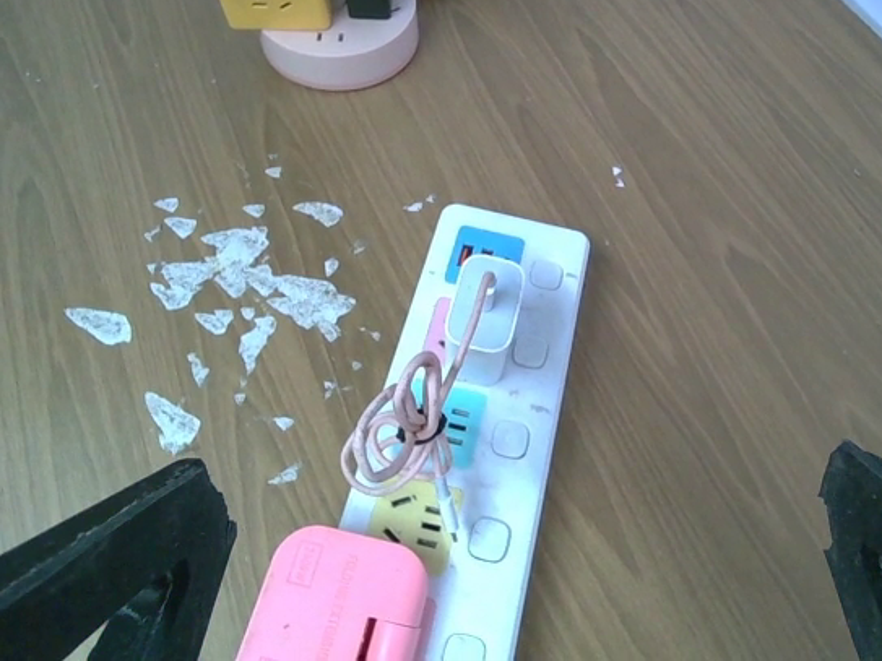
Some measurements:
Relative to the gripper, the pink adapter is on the left.
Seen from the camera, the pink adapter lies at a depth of 222 mm.
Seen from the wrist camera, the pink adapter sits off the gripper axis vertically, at 128 mm down.
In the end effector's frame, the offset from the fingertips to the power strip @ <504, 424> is 8 mm left, 109 mm down and 148 mm forward.
